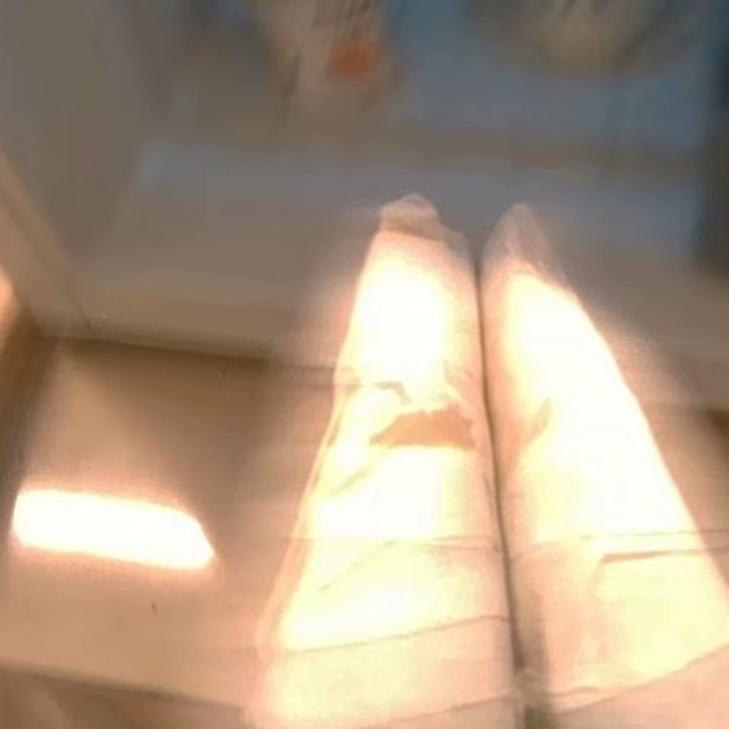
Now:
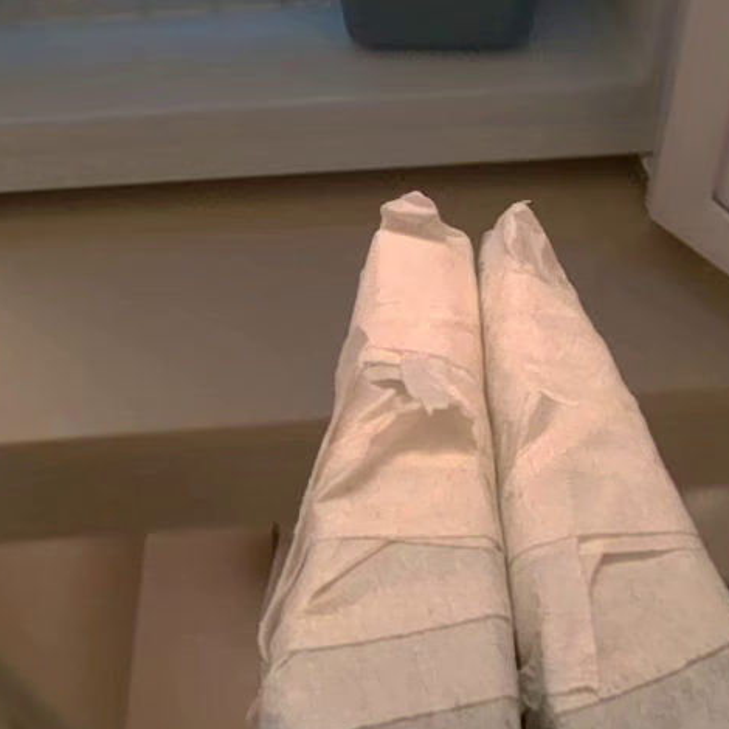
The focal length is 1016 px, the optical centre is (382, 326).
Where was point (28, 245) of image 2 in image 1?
[252, 416]
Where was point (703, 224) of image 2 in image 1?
out of view
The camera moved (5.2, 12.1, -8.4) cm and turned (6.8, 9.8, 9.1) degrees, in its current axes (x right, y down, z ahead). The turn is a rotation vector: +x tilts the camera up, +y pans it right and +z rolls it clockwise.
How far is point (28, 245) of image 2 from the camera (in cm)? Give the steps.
Same point in image 1: (252, 416)
Lens distortion: small
With the camera's turn undone = (252, 416) rotated by (-6.8, -9.8, -9.1) degrees = (93, 580)
Parallax in y = 580 − 245 = 335 px
Pixels from centre = 580 − 326 = 254 px
Depth = (focal length × move down − pixels from centre × move ahead) / parallax = (1016 × 12.1 − 254 × (-8.4)) / 335 = (12293.6 − (-2133.6)) / 335 = 14427.2 / 335 = 43.1 cm
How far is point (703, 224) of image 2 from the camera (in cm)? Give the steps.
Same point in image 1: out of view, so can't triangulate
Depth ≈ 36.8 cm
